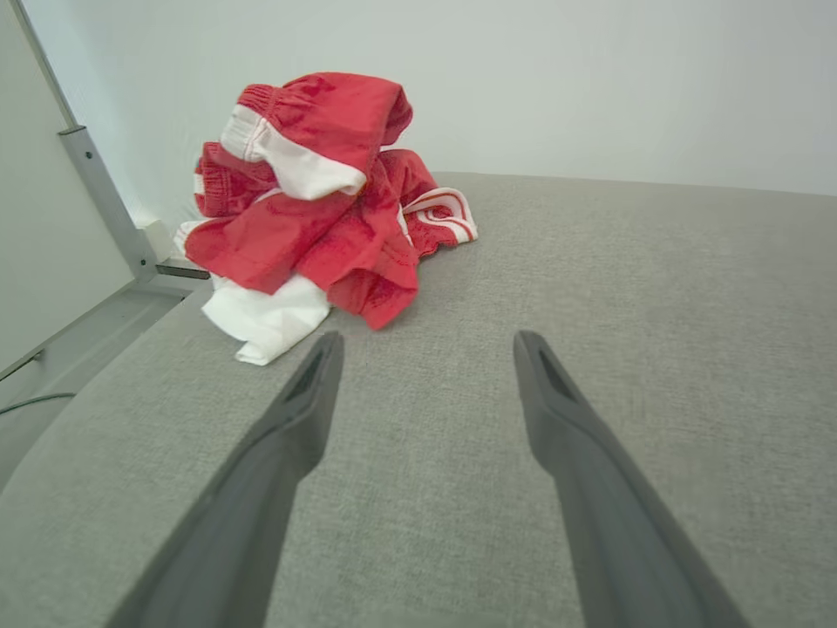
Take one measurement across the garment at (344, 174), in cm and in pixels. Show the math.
Physical size ≈ 14.3 cm
Edge pixels: (312, 282), (375, 77)
Size in pixels = √((375 − 312)² + (282 − 77)²) = 214 px
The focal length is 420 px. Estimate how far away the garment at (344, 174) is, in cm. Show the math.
Distance = focal length × physical size / size in pixels = 420 × 14.3 / 214 = 28.1 cm
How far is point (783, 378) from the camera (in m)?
0.210
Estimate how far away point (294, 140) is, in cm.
23.2
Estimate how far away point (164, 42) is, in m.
0.666
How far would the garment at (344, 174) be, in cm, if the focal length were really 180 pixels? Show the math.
Distance = focal length × physical size / size in pixels = 180 × 14.3 / 214 = 12.0 cm
